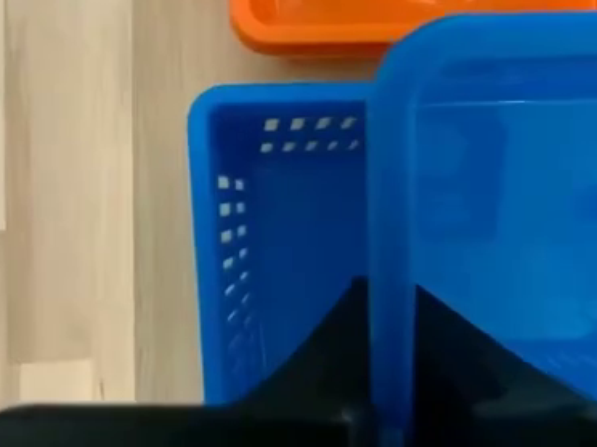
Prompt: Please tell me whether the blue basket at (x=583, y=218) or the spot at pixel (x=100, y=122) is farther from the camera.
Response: The spot at pixel (x=100, y=122).

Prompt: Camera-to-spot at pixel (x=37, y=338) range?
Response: 321 millimetres.

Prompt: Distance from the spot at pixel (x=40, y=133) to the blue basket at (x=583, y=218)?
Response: 294 millimetres.

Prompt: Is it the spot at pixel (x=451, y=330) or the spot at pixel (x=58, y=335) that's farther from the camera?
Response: The spot at pixel (x=58, y=335).

